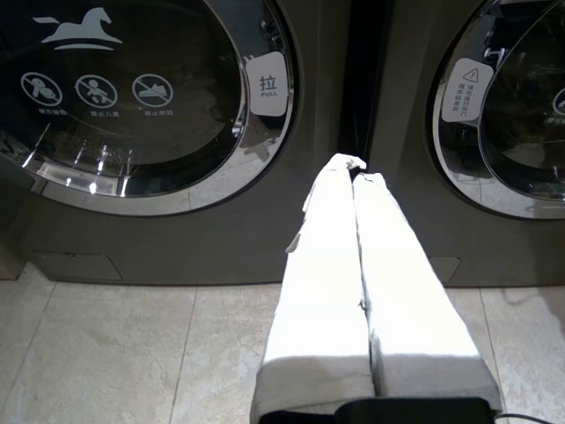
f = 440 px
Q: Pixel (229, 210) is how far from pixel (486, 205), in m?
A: ~0.456 m
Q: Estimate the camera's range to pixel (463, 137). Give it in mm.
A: ~650 mm
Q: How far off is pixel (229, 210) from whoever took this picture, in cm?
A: ~83.2 cm
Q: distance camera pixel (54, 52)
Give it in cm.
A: ~57.3 cm
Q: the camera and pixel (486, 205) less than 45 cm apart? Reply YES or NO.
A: NO
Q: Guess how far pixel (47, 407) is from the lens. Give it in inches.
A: ~36.6 in
